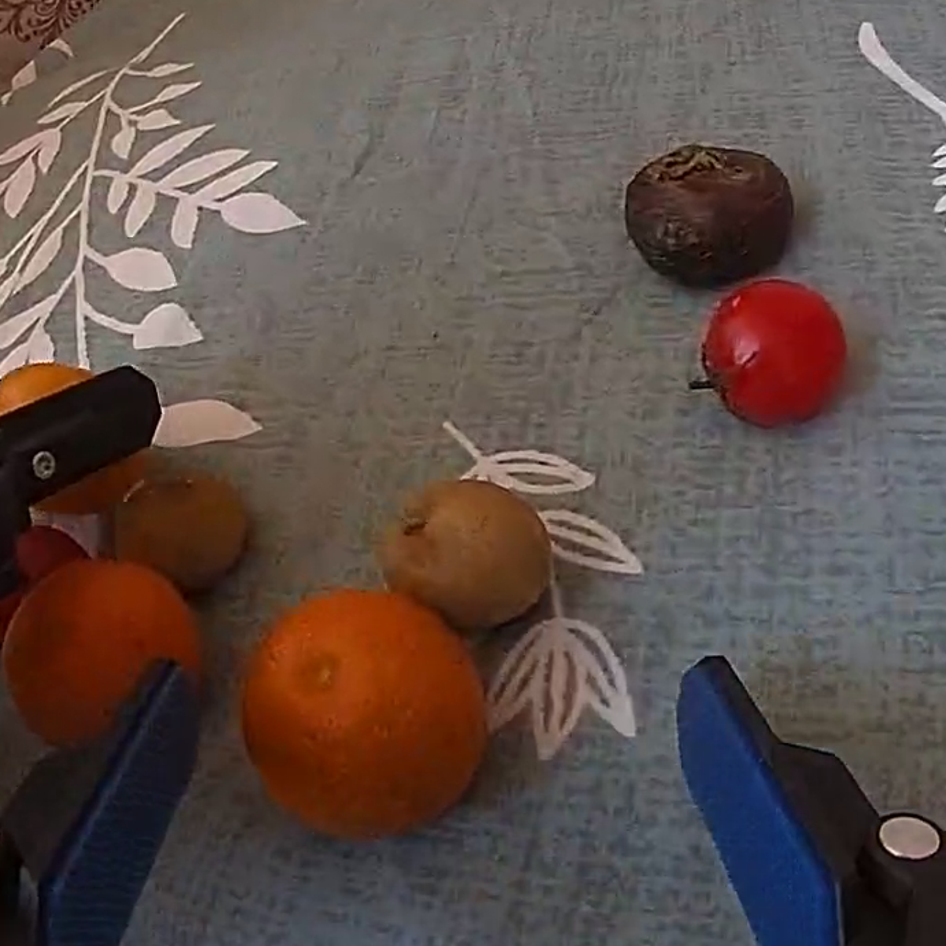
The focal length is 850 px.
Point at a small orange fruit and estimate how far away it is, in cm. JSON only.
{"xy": [359, 694], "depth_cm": 11.7}
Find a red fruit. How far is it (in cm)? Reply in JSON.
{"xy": [771, 354], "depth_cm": 14.5}
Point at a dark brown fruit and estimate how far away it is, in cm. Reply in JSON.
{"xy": [702, 211], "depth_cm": 17.3}
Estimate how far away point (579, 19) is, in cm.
27.7
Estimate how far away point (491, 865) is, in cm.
12.3
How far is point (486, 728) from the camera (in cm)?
13.9
